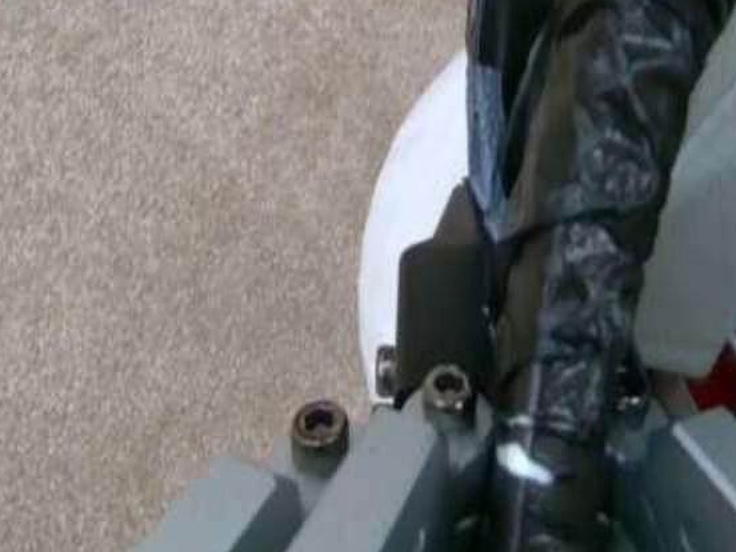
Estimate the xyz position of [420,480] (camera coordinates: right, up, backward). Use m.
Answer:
(0.007, -0.019, -0.083)

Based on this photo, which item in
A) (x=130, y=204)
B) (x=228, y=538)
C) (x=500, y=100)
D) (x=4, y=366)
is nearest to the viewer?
(x=228, y=538)

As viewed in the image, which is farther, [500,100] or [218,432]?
[218,432]

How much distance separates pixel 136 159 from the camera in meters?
0.419

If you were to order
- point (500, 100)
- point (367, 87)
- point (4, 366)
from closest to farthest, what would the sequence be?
point (500, 100) → point (4, 366) → point (367, 87)

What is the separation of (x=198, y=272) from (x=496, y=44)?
0.342 m

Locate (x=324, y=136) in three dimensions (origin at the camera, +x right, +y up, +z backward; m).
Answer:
(-0.029, 0.075, -0.465)

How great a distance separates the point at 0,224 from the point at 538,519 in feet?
1.253

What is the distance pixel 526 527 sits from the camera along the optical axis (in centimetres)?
8.5

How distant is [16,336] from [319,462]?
339mm

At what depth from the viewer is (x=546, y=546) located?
0.275 ft

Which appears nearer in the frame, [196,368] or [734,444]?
[734,444]

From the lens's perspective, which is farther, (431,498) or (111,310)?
(111,310)

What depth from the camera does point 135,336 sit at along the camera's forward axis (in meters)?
0.401

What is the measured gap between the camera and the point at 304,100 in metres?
0.465

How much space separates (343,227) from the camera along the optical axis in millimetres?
458

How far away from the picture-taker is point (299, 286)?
17.33 inches

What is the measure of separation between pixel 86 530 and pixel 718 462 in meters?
0.366

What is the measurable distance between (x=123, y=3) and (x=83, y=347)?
0.552 feet

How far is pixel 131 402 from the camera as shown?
39.4cm

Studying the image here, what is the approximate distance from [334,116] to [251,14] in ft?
0.257

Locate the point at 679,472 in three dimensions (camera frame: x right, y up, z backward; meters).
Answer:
(0.041, -0.019, -0.083)

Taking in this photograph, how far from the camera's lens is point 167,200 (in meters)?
0.421
